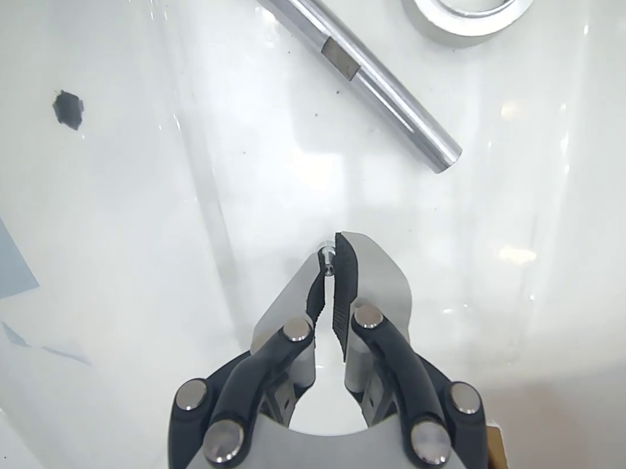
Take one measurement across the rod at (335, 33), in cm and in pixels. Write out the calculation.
Real size ≈ 1.5 cm
Opposite edges: (318, 51), (345, 24)
Apparent size = sqrt((345 - 318)^2 + (51 - 24)^2) = 38 px
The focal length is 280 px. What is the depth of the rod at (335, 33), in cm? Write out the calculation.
Distance from the camera = focal length * real size / apparent size = 280 * 1.5 / 38 = 11.1 cm
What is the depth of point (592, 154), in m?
0.125
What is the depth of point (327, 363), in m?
0.182
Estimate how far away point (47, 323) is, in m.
0.185
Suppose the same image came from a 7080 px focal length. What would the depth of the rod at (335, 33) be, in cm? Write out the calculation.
Distance from the camera = focal length * real size / apparent size = 7080 * 1.5 / 38 = 279.5 cm
